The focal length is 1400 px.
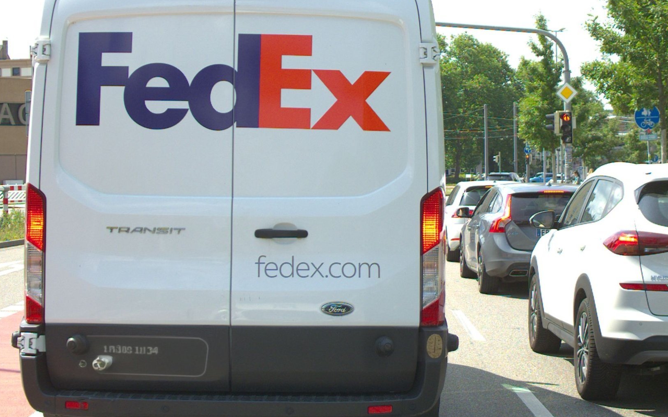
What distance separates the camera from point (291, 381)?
20.2 feet

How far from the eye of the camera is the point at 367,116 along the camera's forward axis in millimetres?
6286

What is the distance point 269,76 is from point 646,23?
17.6m

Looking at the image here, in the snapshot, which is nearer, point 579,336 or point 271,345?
point 271,345

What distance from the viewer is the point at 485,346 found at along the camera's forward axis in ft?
42.5

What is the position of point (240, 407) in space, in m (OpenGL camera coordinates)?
(-0.41, -0.87, -6.22)

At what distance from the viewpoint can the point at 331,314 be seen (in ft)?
20.4

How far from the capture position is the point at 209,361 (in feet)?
20.4

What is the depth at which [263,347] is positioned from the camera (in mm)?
6173

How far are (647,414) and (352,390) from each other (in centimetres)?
364

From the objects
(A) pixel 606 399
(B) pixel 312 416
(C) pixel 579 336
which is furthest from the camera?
(C) pixel 579 336

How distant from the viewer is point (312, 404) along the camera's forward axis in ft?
20.0

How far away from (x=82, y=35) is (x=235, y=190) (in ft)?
3.29

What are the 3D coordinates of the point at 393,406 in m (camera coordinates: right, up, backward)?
(0.26, -0.87, -6.19)

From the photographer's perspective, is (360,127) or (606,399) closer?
(360,127)

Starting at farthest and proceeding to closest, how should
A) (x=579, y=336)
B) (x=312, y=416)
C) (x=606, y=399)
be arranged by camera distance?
1. (x=579, y=336)
2. (x=606, y=399)
3. (x=312, y=416)

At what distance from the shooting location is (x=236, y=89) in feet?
20.5

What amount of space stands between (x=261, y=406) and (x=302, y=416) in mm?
210

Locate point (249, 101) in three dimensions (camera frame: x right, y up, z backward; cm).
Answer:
(-38, 47, -626)

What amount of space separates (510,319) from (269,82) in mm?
9351

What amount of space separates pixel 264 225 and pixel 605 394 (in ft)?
13.3

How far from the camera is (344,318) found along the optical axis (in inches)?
244

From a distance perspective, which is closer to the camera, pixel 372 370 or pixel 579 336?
pixel 372 370
